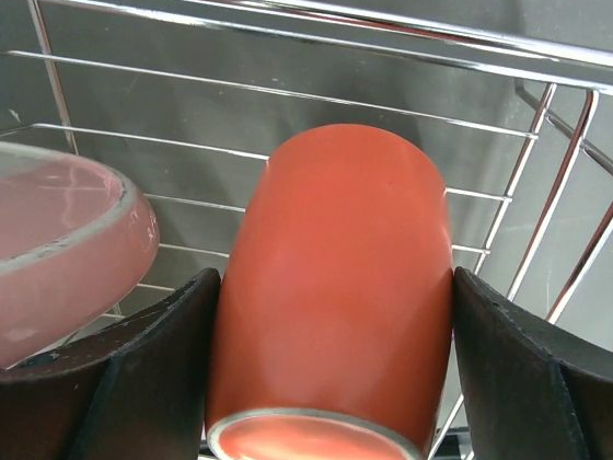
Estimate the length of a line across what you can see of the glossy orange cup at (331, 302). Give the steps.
Physical span ≈ 6.6 cm
Endpoints: (222, 292), (450, 314)
Span in the image = √((450 − 222)² + (314 − 292)²) = 229 px
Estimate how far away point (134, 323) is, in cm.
9.5
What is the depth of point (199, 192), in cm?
22.5
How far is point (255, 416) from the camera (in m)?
0.10
